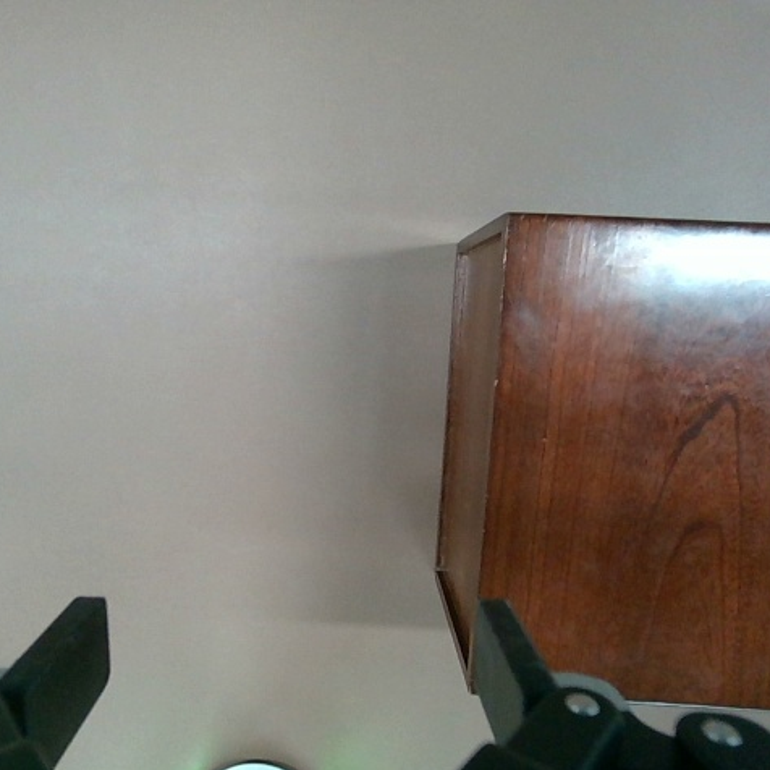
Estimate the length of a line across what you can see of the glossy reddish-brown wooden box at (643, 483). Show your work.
True size ≈ 34.0 cm
Opposite edges: (634, 700), (655, 220)
Apparent size = √((655 - 634)² + (700 - 220)²) = 480 px
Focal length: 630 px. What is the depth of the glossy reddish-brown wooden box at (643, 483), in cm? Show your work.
Distance from the camera = focal length · true size / apparent size = 630 · 34.0 / 480 = 44.6 cm
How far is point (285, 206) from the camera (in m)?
0.62
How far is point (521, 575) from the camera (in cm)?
44.3
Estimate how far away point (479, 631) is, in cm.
14.3
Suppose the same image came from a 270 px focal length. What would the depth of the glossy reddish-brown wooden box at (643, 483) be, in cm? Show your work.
Distance from the camera = focal length · true size / apparent size = 270 · 34.0 / 480 = 19.1 cm
